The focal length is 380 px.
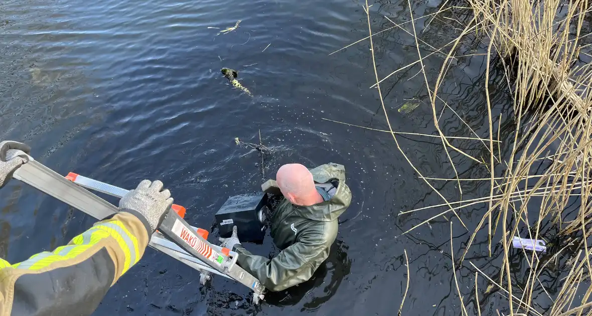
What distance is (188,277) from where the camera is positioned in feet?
13.8

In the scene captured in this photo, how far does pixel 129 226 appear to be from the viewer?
2.22 metres

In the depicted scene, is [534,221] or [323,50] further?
[323,50]

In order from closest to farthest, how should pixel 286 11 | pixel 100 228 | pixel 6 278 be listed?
pixel 6 278, pixel 100 228, pixel 286 11

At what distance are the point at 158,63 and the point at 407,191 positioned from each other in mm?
5596

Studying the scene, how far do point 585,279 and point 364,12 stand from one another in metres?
6.40

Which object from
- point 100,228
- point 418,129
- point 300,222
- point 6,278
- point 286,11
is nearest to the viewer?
point 6,278

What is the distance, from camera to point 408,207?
15.4 ft

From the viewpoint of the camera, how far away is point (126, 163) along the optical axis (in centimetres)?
558

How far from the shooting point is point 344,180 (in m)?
4.26

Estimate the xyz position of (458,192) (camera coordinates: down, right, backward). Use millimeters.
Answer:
(439, 2045, -4754)

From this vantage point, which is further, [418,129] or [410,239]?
[418,129]

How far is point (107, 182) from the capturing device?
208 inches

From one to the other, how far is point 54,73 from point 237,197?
226 inches

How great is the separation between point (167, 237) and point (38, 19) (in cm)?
986

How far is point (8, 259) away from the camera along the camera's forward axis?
452 cm

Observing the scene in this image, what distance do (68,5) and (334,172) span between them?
9797mm

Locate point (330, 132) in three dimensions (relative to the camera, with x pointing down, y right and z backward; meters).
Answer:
(-0.40, 0.53, -5.80)

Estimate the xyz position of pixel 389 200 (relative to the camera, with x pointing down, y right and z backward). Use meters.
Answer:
(0.54, 1.18, -4.78)

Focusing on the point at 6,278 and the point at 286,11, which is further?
the point at 286,11

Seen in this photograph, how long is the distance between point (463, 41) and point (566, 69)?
2872mm

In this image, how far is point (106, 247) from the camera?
206 centimetres

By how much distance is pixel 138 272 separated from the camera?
426cm
